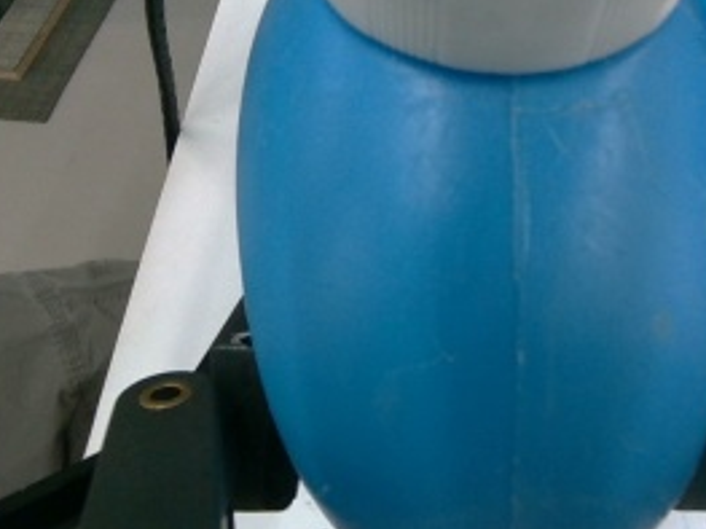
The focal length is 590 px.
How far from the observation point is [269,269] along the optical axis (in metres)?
0.064

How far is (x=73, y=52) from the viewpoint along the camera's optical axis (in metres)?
1.563

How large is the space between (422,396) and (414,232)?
0.056 ft

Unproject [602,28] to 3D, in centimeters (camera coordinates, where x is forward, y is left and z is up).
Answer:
(4.8, -2.2, 2.0)

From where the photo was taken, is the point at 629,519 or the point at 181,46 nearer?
the point at 629,519

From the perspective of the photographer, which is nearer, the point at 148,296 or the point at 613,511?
the point at 613,511

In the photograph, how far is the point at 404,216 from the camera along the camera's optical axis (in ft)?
0.181

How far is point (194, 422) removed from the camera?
0.222ft

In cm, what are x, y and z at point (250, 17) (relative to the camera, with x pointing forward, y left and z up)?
(48.1, 8.3, 20.2)

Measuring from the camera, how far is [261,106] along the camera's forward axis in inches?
2.46

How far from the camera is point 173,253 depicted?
36.9 centimetres

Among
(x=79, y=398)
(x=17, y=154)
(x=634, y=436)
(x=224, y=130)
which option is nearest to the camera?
(x=634, y=436)

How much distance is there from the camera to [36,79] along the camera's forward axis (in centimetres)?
151.9

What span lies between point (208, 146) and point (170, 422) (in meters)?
0.368

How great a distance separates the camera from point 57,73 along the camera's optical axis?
1526 millimetres

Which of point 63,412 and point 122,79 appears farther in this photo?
point 122,79

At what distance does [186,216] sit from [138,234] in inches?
37.03

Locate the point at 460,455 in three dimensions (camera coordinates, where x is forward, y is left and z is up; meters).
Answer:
(0.061, -0.011, -0.020)

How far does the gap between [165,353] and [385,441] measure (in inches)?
11.58

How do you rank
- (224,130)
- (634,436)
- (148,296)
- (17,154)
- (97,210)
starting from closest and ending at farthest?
(634,436) → (148,296) → (224,130) → (97,210) → (17,154)

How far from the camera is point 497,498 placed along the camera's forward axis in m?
0.062

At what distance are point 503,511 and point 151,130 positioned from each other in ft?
4.834

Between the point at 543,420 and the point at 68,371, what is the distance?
0.458m
